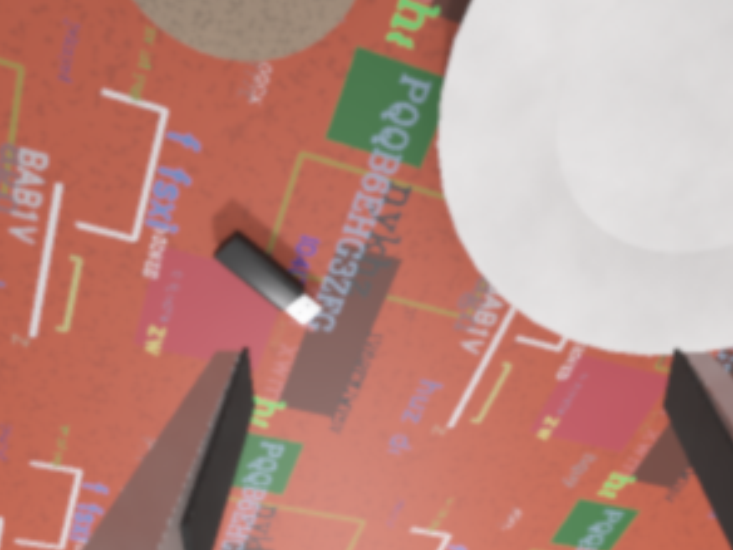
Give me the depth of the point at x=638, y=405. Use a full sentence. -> The range from the camera to the point at x=638, y=405 is 14.8 inches.
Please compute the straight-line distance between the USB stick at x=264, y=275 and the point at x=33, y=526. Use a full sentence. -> The distance of the USB stick at x=264, y=275 from the point at x=33, y=526 is about 8.5 inches.
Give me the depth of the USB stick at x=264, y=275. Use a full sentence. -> The estimated depth of the USB stick at x=264, y=275 from the camera is 12.1 inches.
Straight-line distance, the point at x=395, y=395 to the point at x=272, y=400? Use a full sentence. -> Taking depth into account, the point at x=395, y=395 and the point at x=272, y=400 are 2.5 inches apart.
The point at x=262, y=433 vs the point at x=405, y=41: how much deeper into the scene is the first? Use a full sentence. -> From the viewpoint, the point at x=262, y=433 is farther than the point at x=405, y=41 by approximately 4.4 inches.
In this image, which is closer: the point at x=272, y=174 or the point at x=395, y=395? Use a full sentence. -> When the point at x=272, y=174 and the point at x=395, y=395 are compared by distance to the camera, the closer is the point at x=272, y=174.
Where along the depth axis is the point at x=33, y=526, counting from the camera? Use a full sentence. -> From the lens, the point at x=33, y=526 is about 16.0 inches away.
